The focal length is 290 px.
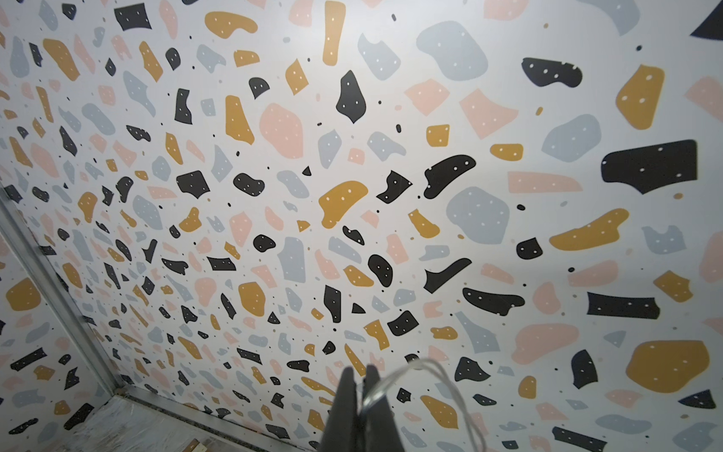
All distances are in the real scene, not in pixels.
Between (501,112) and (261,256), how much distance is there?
1.129 ft

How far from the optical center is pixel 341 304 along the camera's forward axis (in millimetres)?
399

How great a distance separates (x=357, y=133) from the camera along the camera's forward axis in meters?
0.295

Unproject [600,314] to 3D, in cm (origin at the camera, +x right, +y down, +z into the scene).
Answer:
(23.1, 7.9, 27.8)

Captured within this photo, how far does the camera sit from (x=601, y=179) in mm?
235

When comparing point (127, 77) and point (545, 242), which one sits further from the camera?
point (127, 77)

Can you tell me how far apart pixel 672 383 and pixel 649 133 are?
231 mm

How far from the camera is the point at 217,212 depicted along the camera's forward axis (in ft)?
1.352

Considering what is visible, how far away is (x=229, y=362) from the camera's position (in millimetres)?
564

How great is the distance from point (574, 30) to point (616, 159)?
9.8 centimetres

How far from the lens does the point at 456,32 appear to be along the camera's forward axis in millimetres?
232

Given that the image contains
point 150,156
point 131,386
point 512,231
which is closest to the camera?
point 512,231

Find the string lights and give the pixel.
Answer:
(432, 369)

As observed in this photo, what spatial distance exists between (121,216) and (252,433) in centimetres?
48.3

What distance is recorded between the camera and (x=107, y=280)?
1.961 ft

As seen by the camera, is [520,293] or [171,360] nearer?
[520,293]

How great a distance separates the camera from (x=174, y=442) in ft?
2.022

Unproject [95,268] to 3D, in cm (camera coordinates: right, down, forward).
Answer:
(-55.3, 8.2, 59.2)
